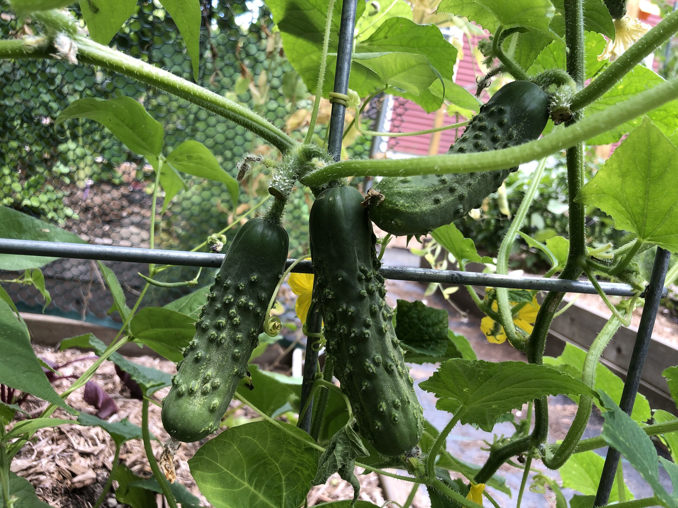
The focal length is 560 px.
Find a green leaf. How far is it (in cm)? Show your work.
Position in the image: (495, 388)
Opposite edges: (422, 388), (591, 389)
Apparent size = √((591 − 422)² + (389 − 388)²) = 169 px
Actual size ≈ 7.2 cm
Distance from the camera = focal length × actual size / apparent size = 560 × 7.2 / 169 = 23.9 cm
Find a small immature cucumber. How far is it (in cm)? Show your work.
Position in the image: (361, 322)
Opposite edges: (327, 190), (396, 454)
Apparent size = √((396 − 327)² + (454 − 190)²) = 273 px
Actual size ≈ 10.1 cm
Distance from the camera = focal length × actual size / apparent size = 560 × 10.1 / 273 = 20.7 cm
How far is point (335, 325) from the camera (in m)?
0.21
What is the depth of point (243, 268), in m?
0.21
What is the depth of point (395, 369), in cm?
20.5
